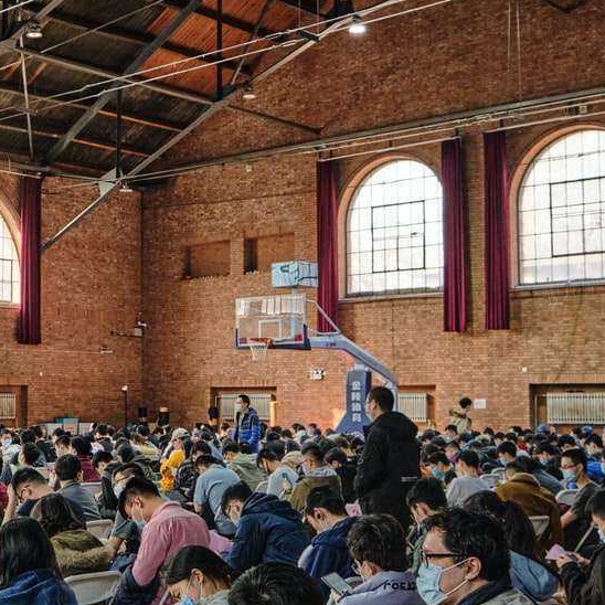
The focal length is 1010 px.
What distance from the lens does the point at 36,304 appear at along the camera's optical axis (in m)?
22.7

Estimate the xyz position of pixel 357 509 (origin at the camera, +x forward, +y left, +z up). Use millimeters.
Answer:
(8056, -438, -1661)

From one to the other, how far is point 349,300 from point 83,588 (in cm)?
1706

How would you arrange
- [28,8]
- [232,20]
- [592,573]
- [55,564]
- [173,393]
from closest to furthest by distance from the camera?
1. [592,573]
2. [55,564]
3. [28,8]
4. [232,20]
5. [173,393]

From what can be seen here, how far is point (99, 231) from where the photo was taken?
24.6m

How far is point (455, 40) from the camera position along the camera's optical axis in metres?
20.3

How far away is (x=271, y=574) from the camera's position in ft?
8.50

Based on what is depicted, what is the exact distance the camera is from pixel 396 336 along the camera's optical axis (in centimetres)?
2117

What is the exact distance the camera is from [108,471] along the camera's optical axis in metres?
9.38

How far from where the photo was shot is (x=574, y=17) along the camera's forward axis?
1895cm

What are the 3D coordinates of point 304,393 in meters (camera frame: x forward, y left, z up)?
(22.47, -0.04, -2.04)

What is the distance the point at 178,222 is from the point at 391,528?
2118 centimetres

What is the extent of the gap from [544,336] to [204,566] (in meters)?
16.4

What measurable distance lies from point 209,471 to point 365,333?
1333 cm

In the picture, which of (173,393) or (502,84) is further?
(173,393)

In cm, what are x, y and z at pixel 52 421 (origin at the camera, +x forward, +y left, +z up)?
(2291, 570, -271)

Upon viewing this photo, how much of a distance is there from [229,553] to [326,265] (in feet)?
53.5

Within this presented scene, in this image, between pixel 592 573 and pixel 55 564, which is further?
pixel 55 564

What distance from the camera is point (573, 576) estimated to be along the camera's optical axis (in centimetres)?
401

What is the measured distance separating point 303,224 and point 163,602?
17.8 meters

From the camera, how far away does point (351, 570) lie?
5.45m

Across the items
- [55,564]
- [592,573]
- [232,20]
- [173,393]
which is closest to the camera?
[592,573]

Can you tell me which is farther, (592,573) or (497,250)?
(497,250)
